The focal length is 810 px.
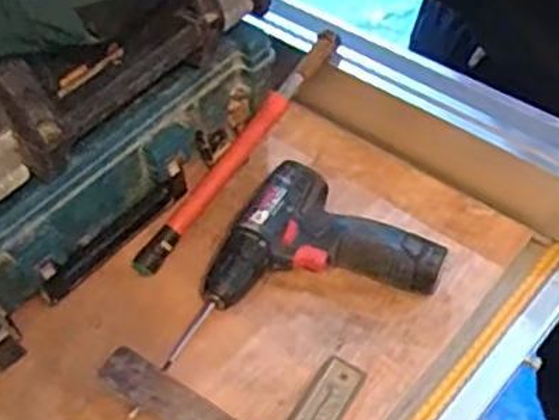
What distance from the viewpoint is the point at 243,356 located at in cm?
69.5

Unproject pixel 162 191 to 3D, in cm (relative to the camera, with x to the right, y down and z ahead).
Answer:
(-11.7, -1.8, 79.3)

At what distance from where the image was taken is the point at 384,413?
66.4 centimetres

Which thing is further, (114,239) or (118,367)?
(114,239)

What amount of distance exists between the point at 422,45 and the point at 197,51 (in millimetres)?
506

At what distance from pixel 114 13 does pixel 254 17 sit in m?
0.229

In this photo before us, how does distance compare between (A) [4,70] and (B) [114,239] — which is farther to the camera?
(B) [114,239]

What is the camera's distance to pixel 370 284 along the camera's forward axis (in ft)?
2.424

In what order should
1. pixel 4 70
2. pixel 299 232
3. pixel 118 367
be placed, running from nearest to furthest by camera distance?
1. pixel 4 70
2. pixel 118 367
3. pixel 299 232

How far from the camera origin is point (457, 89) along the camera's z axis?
2.723 ft

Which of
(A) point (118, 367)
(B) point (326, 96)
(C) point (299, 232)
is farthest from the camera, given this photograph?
(B) point (326, 96)

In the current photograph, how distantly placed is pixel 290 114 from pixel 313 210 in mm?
173

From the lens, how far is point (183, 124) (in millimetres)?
759

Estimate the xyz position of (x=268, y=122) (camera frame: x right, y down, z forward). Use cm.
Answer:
(-1.1, -8.6, 79.7)

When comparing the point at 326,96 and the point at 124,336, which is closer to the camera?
the point at 124,336

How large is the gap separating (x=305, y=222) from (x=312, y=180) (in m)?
0.048

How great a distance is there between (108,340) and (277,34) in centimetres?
34.6

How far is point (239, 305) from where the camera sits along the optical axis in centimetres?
71.6

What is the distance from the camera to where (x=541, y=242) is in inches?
30.57

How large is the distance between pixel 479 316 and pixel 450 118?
20.5cm

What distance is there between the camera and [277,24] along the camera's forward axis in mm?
817

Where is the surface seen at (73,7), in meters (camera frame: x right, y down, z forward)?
(-0.147, -0.144, 0.567)

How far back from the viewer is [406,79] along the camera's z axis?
0.835 metres
